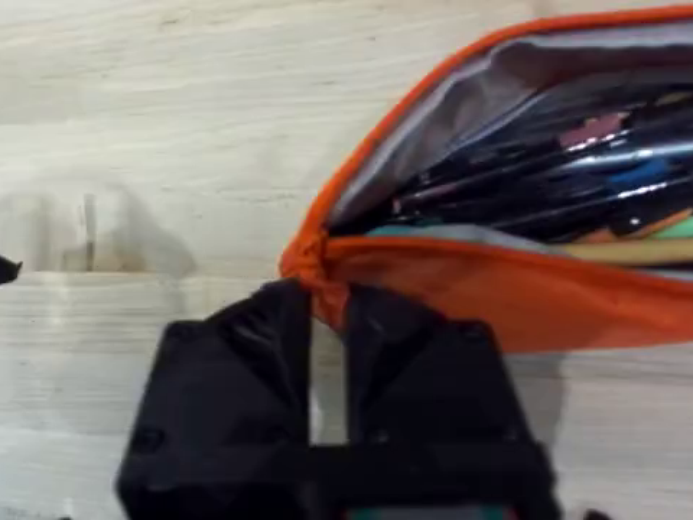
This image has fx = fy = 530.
<question>what is distance of pixel (573,156) to the camera</question>
<answer>21.4cm.</answer>
<question>Is pixel (581,464) in excess of 50cm from the lens?</question>
<answer>nope</answer>
<question>What's the camera depth reading for pixel (608,493)?</question>
<answer>Roughly 23.9cm from the viewpoint.</answer>
<question>Taking 10cm as the threshold, is the bag at pixel (549,298) beyond it from the camera?</question>
<answer>yep</answer>
<question>Tell me how far into the scene pixel (650,204) sits, measured from the camera.</question>
<answer>The camera is 21.3cm from pixel (650,204).</answer>
<question>If you measured from the camera, would pixel (679,178) or pixel (45,126) be closer?</question>
<answer>Should be pixel (679,178).</answer>
<question>What's the camera depth reading for pixel (391,139)?</question>
<answer>About 20.2cm.</answer>
